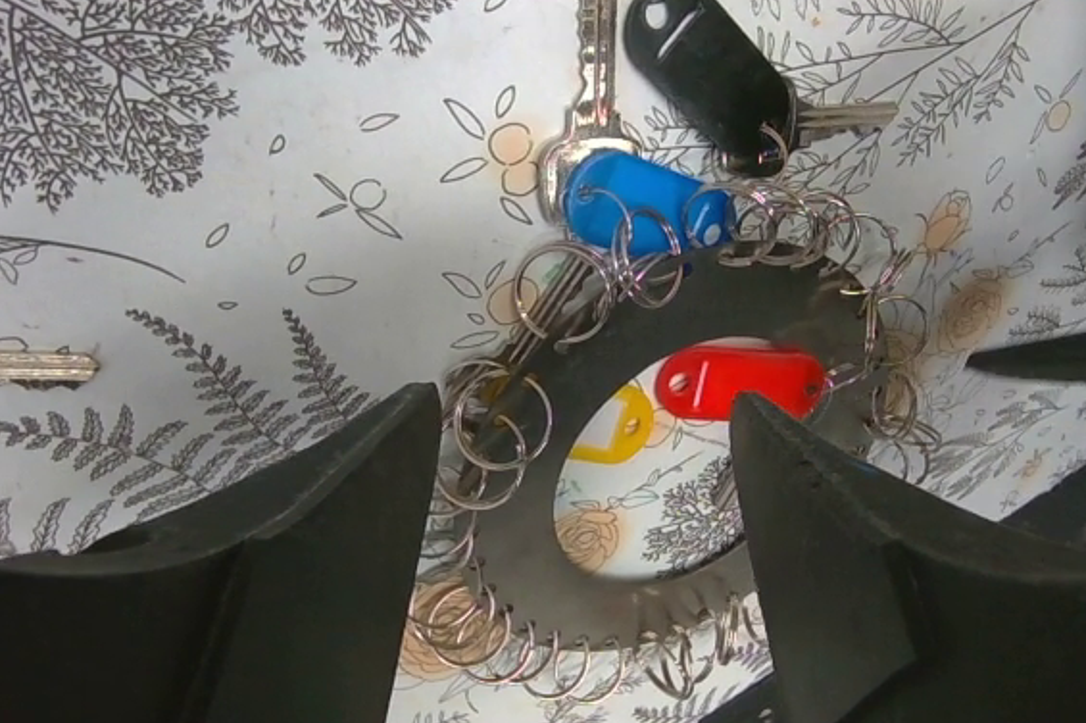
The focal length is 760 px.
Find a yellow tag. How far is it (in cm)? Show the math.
Pixel: (635, 420)
Edge pixels: (595, 462), (647, 398)
Size in the image = √((647 - 595)² + (462 - 398)²) = 82 px
Actual size ≈ 2.2 cm
Distance from the camera = focal length × actual size / size in the image = 760 × 2.2 / 82 = 20.4 cm
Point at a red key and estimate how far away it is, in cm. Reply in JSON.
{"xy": [700, 381], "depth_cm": 20.4}
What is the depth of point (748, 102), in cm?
17.4
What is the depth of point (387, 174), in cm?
15.3
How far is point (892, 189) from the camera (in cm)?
20.8
